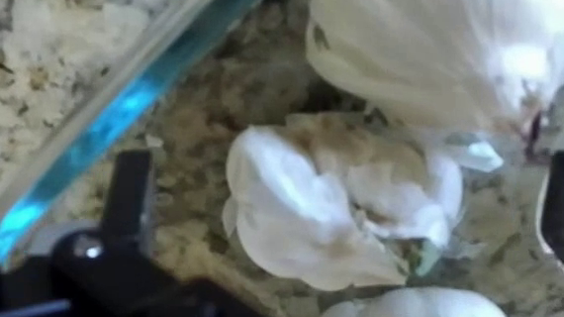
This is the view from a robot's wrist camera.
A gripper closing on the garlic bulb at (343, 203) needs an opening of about 0.053 meters.
